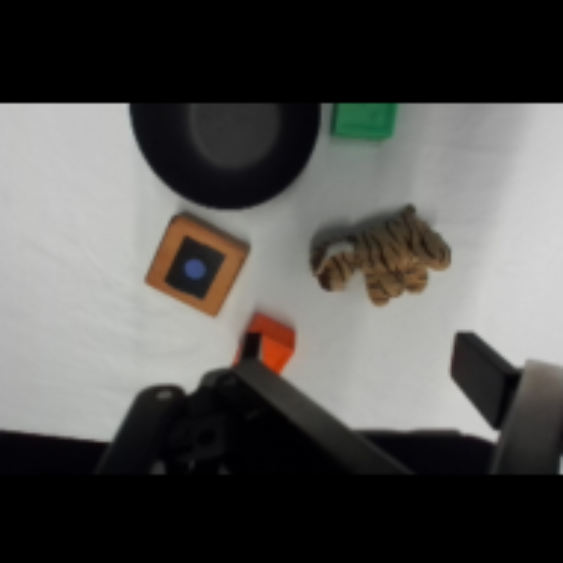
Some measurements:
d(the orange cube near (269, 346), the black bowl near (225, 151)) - 22.4 cm
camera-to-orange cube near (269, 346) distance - 41.2 cm
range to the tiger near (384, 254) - 35.8 cm
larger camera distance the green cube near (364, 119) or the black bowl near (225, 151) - The black bowl
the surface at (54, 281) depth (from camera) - 45.2 cm
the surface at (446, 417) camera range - 48.3 cm
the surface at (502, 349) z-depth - 45.0 cm
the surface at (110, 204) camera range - 42.1 cm
